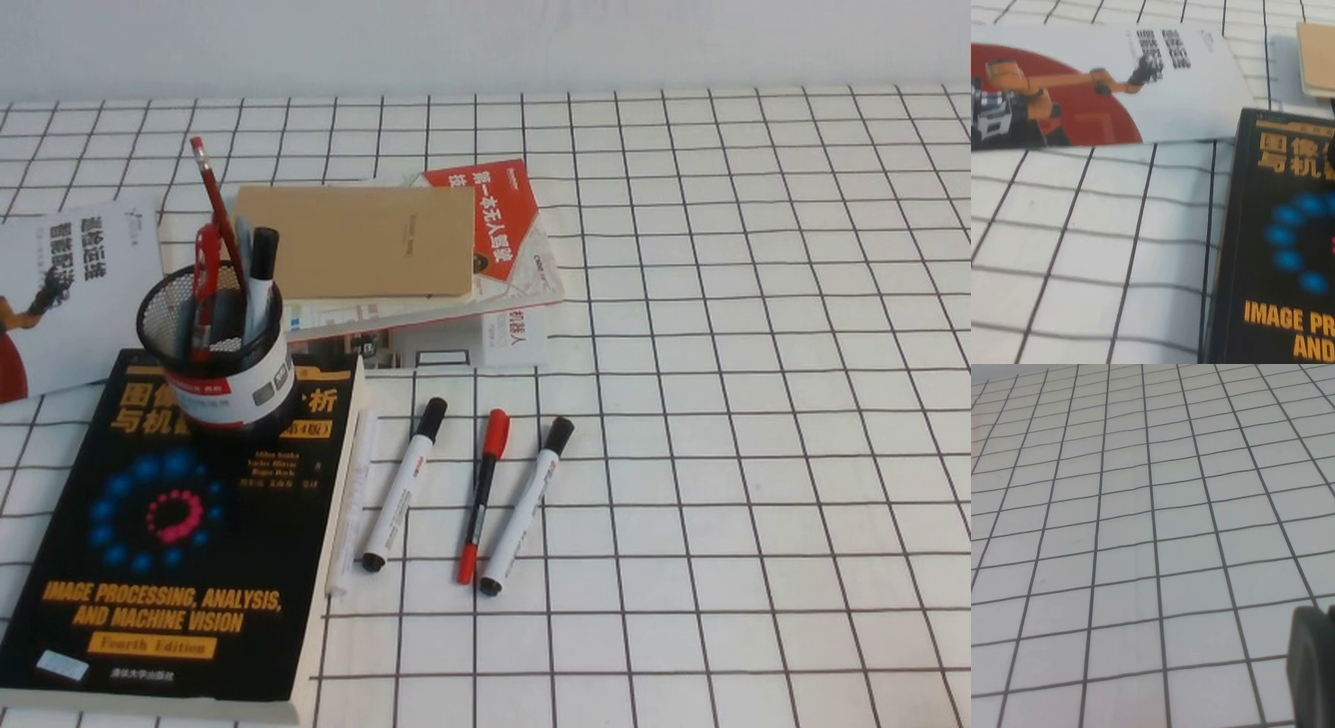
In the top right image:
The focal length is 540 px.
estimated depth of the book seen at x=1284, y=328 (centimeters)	27.5
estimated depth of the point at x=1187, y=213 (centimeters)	38.1
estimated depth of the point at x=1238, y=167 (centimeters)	37.7
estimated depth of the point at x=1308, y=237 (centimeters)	32.4
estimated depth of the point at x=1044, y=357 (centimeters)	29.0
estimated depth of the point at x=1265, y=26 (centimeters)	62.8
